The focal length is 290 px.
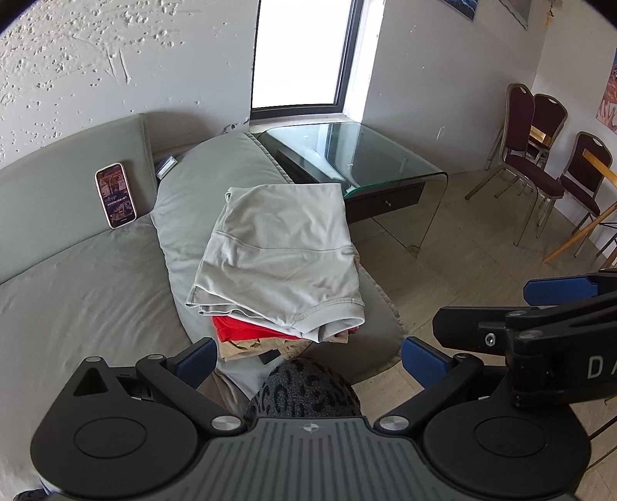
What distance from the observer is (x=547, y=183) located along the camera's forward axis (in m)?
1.14

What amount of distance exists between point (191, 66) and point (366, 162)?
0.64m

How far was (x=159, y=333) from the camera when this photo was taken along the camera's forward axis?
0.38 metres

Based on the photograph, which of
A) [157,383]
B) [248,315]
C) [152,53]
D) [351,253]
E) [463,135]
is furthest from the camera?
[463,135]

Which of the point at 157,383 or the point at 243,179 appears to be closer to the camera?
the point at 157,383

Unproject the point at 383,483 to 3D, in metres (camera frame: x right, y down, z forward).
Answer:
(0.013, 0.040, 0.041)

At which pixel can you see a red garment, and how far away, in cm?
[247, 330], 34.5 cm

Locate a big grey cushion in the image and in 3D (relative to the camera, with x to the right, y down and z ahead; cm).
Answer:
(201, 181), at (-24.2, -18.8, 56.9)

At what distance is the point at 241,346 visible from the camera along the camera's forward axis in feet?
1.15

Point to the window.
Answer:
(297, 54)

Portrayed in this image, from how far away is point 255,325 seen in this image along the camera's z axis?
0.34m

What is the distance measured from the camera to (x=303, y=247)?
1.325 ft

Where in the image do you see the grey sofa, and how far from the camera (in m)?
(77, 293), 0.419 m

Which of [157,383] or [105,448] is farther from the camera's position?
[157,383]

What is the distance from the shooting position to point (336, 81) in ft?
3.37

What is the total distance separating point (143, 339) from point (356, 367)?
12.42 inches

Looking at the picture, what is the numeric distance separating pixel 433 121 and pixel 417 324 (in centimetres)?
116.4

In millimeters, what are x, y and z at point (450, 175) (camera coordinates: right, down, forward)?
(1078, -723, 1945)

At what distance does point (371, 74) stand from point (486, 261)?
3.552 feet

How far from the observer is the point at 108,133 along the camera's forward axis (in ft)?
1.73

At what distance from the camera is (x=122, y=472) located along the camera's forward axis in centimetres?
3.5
